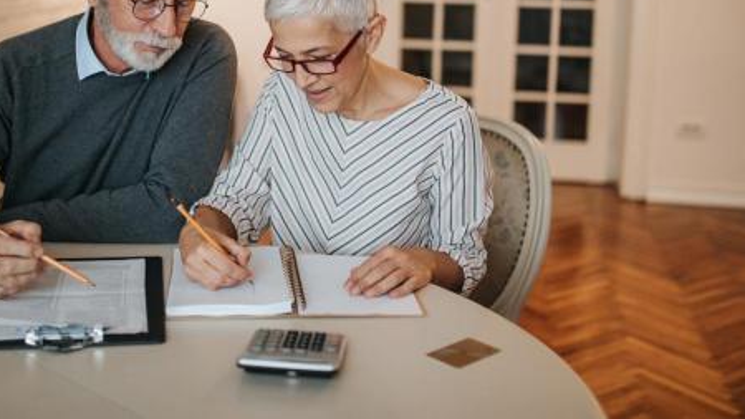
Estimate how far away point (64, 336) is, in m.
1.431
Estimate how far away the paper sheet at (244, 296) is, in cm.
159.2
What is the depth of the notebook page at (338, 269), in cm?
161.1
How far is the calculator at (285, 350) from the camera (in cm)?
135.4
